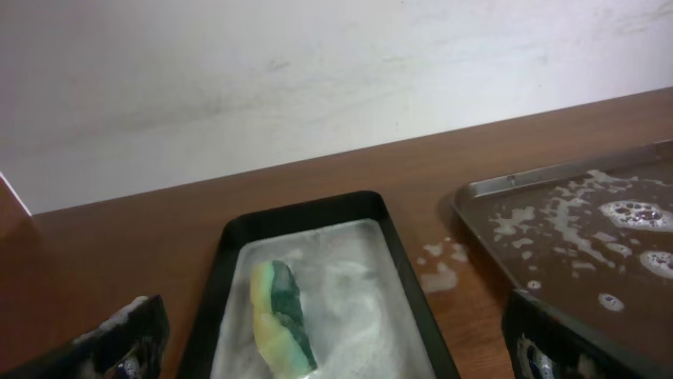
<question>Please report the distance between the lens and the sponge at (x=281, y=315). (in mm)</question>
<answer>Close to 267 mm.</answer>
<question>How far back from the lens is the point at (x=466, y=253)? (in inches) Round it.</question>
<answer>It's 14 in away.</answer>
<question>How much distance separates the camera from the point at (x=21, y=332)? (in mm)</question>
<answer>About 362 mm.</answer>
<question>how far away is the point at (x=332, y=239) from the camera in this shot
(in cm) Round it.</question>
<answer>40 cm or so.</answer>
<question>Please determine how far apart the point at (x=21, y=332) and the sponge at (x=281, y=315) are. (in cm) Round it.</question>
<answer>Roughly 31 cm.</answer>
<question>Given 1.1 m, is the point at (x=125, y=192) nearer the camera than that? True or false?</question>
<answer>True.</answer>
